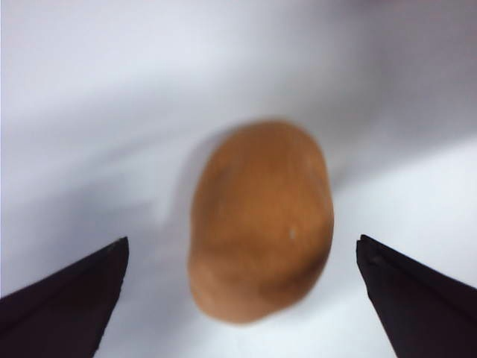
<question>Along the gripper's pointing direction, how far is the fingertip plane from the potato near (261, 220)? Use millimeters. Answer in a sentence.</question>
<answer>The axial distance from the jaws to the potato near (261, 220) is 11 mm.</answer>
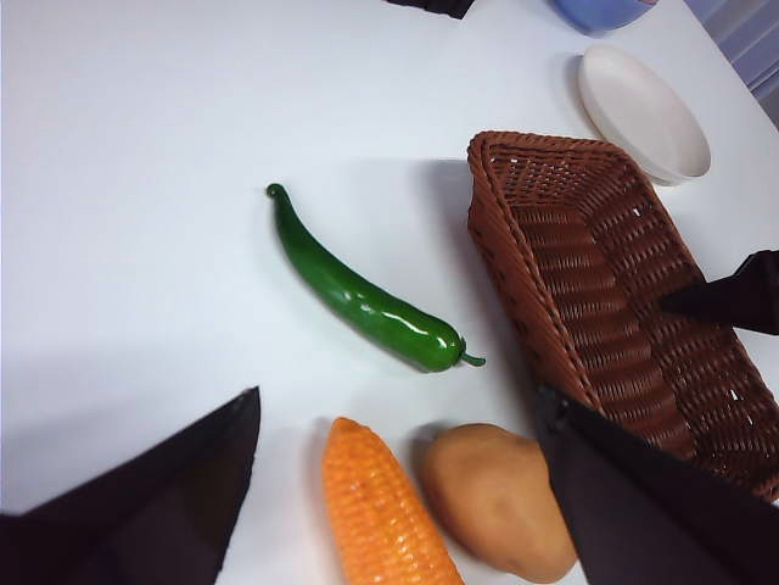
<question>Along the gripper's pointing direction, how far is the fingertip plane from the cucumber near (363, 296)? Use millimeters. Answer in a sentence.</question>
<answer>The axial distance from the jaws to the cucumber near (363, 296) is 188 mm.</answer>
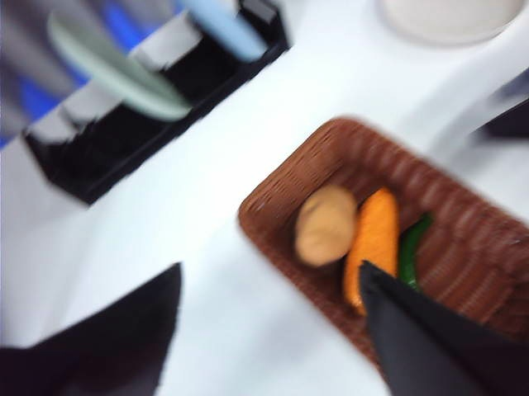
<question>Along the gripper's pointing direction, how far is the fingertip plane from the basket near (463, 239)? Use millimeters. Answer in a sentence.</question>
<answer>The axial distance from the jaws to the basket near (463, 239) is 248 mm.</answer>
